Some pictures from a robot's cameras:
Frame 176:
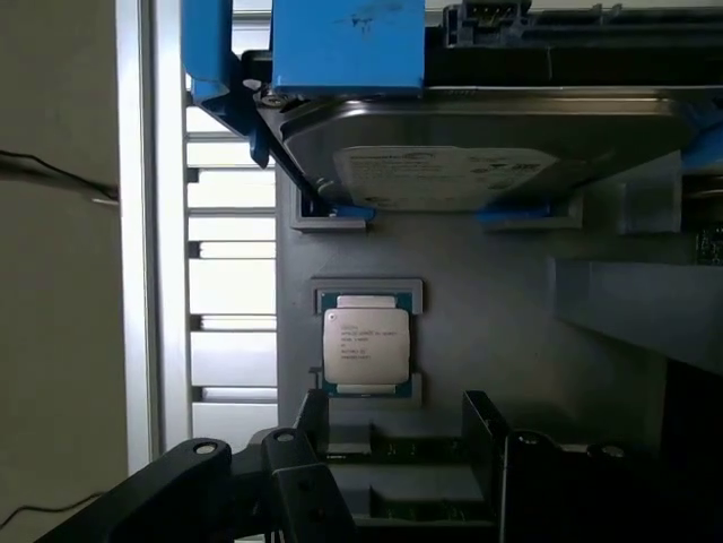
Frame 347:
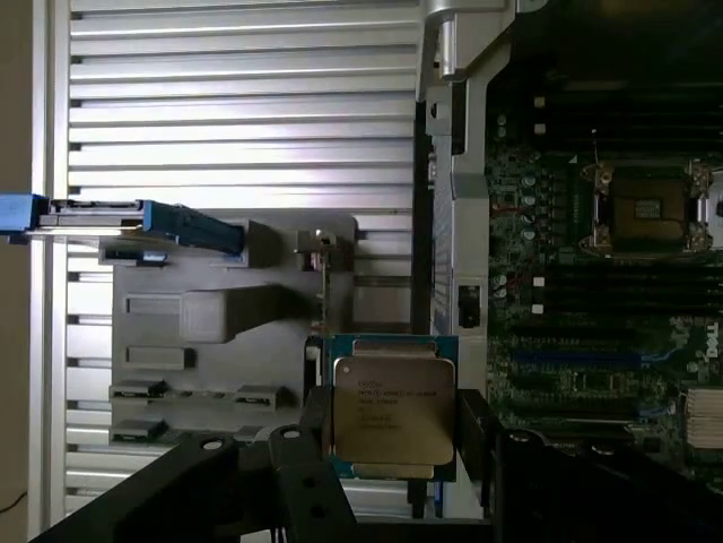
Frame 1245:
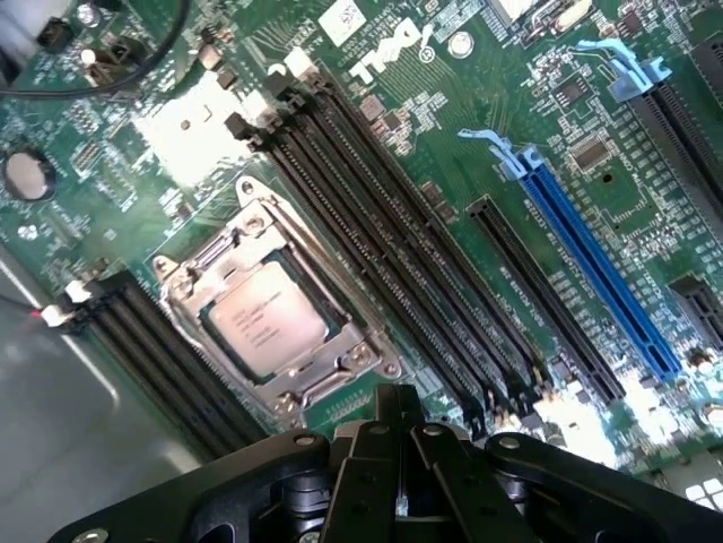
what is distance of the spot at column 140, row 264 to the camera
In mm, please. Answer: 202
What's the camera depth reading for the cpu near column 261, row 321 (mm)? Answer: 188
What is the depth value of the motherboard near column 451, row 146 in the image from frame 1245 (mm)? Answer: 160
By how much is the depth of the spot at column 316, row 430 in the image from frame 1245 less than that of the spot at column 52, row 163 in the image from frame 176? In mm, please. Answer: 793
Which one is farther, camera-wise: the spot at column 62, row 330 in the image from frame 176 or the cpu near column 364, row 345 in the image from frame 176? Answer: spot at column 62, row 330 in the image from frame 176
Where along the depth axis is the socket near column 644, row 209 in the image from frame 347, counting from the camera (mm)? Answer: 343
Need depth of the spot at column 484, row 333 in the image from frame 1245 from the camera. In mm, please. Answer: 173
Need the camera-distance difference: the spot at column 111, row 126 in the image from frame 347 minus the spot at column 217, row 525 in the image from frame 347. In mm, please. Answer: 303
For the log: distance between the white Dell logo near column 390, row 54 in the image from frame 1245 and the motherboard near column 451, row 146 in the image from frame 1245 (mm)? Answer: 38
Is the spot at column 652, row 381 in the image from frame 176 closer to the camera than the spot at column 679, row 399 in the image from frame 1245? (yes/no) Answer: no
